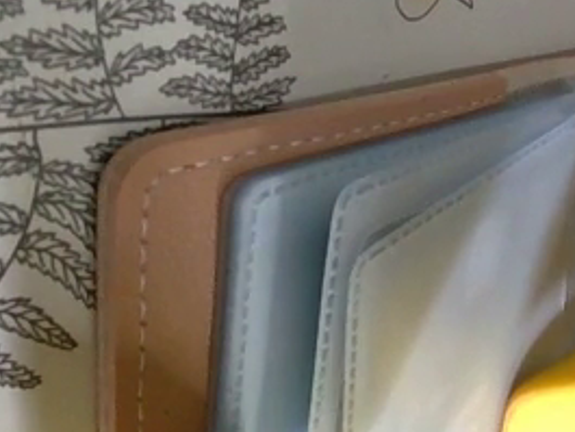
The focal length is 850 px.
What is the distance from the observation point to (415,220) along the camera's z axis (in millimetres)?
99

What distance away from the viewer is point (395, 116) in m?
0.098

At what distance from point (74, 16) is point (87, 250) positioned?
0.022 m

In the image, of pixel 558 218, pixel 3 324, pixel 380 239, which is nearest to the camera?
pixel 3 324

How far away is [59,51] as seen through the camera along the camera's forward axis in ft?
0.223

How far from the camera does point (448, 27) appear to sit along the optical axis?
0.344 ft

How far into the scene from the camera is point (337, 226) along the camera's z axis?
0.090m

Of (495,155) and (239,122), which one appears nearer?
(239,122)

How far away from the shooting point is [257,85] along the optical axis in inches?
3.36

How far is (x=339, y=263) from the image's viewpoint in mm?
92

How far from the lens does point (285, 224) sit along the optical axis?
86 millimetres

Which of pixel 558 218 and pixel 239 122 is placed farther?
pixel 558 218

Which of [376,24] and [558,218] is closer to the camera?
[376,24]

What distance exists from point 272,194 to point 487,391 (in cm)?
6.0

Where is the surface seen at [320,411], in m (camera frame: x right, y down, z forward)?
(0.004, 0.022, 0.098)

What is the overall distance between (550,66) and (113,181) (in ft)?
0.237

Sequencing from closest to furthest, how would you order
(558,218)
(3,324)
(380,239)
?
1. (3,324)
2. (380,239)
3. (558,218)

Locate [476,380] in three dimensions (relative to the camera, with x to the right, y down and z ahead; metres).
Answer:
(0.026, 0.023, 0.123)

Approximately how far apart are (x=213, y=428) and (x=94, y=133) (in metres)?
0.036

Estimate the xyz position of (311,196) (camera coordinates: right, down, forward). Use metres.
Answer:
(0.002, -0.002, 0.088)

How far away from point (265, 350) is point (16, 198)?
33 mm

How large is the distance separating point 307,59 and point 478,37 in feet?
0.104

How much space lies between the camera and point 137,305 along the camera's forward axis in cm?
8.0
